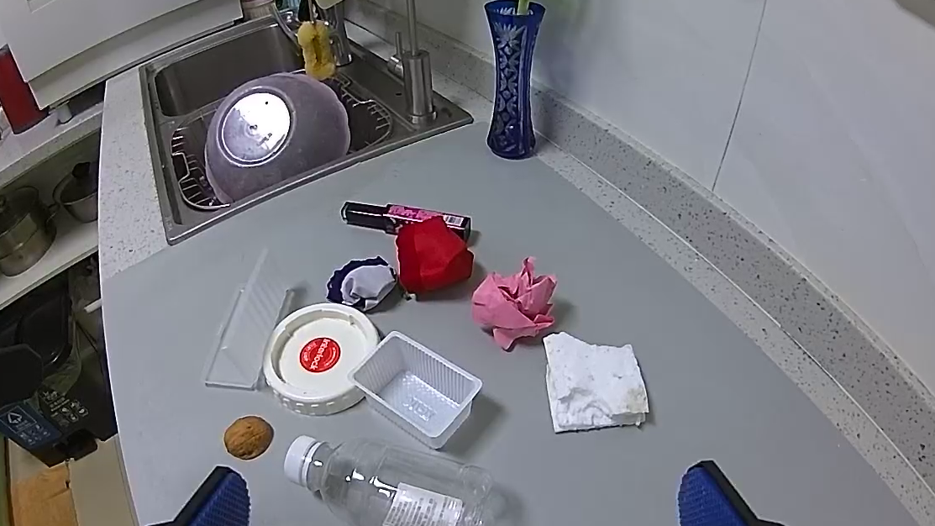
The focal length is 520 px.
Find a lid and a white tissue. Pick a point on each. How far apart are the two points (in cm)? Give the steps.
Lid: pixel (317, 344), depth ≈ 40.3 cm
White tissue: pixel (593, 382), depth ≈ 36.0 cm
Gap in the image plane ≈ 21.1 cm
Depth gap = 40.3 - 36.0 = 4.3 cm
Distance = sqrt(gap in the image plane^2 + depth gap^2) = sqrt(21.1^2 + 4.3^2) = 21.5 cm
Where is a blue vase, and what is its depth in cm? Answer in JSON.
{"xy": [513, 34], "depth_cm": 44.9}
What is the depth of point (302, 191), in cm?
54.4
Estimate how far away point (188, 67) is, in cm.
94.4
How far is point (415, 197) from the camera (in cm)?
52.8
